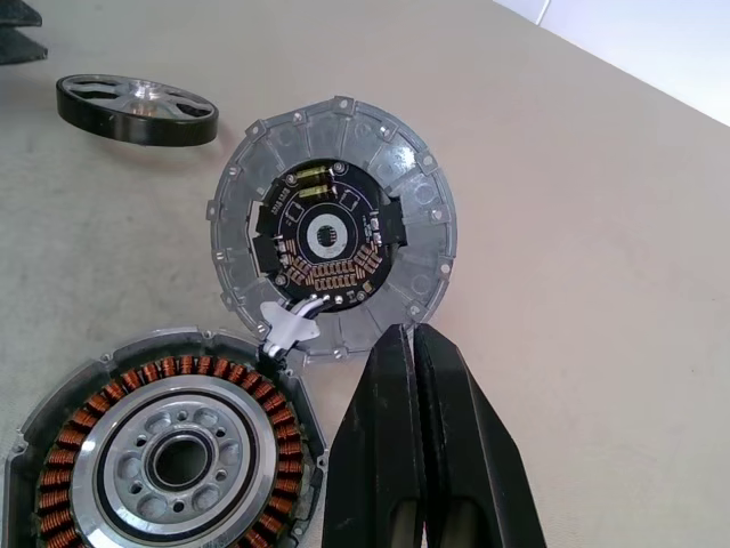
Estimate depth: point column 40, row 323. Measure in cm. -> Maybe 17.6 cm.
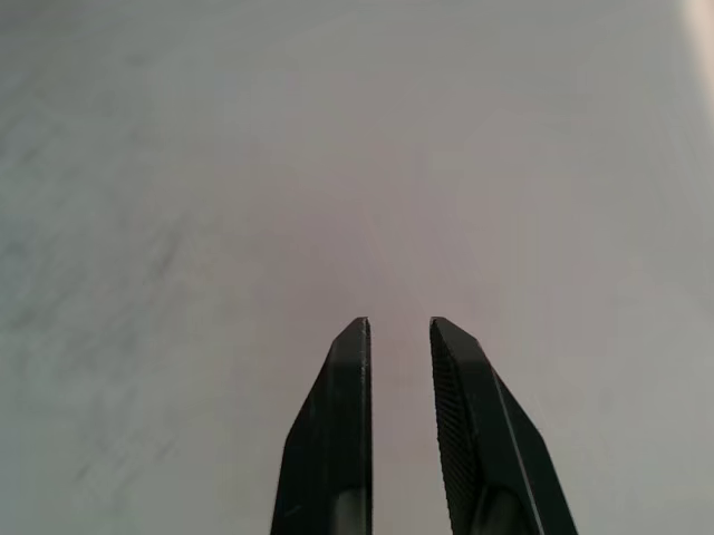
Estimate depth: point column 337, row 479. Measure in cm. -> Maybe 6.0 cm.
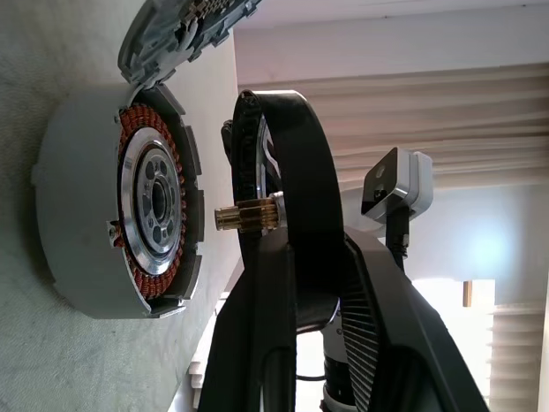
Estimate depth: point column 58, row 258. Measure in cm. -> Maybe 12.0 cm.
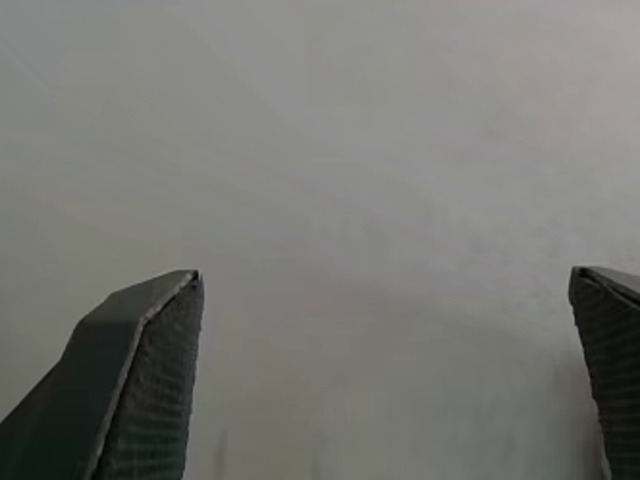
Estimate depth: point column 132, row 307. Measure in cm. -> Maybe 8.2 cm.
